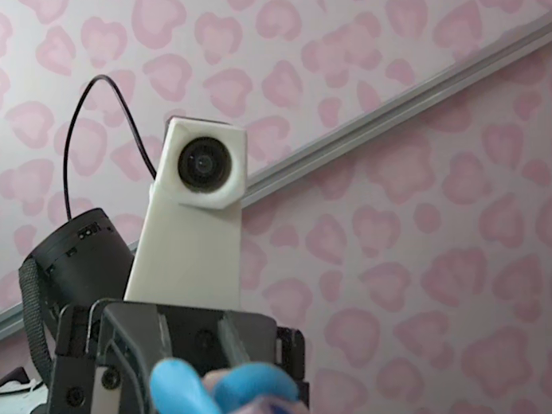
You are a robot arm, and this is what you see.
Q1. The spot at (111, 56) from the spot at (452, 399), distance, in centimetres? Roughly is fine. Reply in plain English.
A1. Straight-line distance, the spot at (111, 56) to the spot at (452, 399): 61 cm.

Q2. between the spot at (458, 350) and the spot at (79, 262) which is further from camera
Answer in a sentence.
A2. Of the spot at (458, 350) and the spot at (79, 262), the camera is farther from the spot at (458, 350).

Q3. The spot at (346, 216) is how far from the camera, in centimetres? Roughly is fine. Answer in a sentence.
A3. The spot at (346, 216) sits 73 cm from the camera.

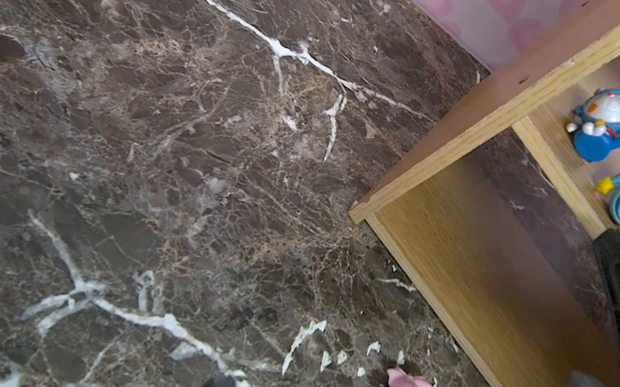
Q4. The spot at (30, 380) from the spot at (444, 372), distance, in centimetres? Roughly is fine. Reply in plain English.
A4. Straight-line distance, the spot at (30, 380) to the spot at (444, 372): 26 cm.

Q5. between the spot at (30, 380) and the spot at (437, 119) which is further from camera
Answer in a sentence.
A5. Of the spot at (30, 380) and the spot at (437, 119), the camera is farther from the spot at (437, 119).

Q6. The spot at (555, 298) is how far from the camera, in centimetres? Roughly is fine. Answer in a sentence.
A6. The spot at (555, 298) sits 41 cm from the camera.

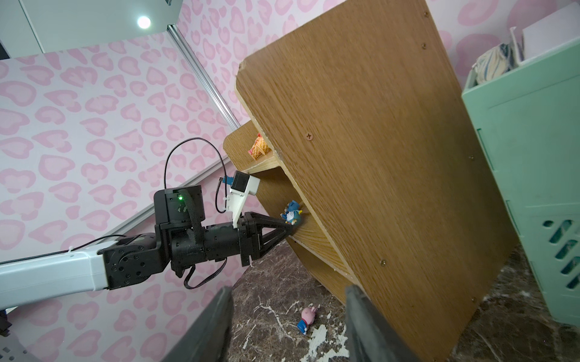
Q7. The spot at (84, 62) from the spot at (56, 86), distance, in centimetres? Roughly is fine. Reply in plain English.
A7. Straight-line distance, the spot at (84, 62) to the spot at (56, 86): 12 cm.

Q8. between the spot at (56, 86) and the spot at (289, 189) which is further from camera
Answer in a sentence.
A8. Of the spot at (56, 86) and the spot at (289, 189), the camera is farther from the spot at (56, 86).

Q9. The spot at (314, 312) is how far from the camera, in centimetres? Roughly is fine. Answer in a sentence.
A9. The spot at (314, 312) sits 43 cm from the camera.

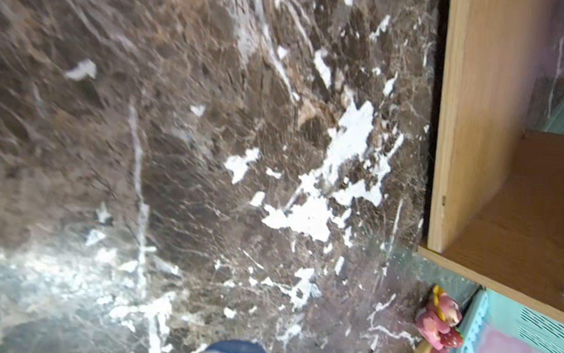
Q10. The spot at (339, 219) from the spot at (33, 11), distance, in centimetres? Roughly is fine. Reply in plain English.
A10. Straight-line distance, the spot at (339, 219) to the spot at (33, 11): 20 cm.

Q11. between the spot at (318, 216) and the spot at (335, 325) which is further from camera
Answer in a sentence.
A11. Of the spot at (318, 216) and the spot at (335, 325), the camera is farther from the spot at (335, 325).

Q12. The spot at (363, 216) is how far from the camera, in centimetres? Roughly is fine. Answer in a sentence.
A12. The spot at (363, 216) sits 25 cm from the camera.

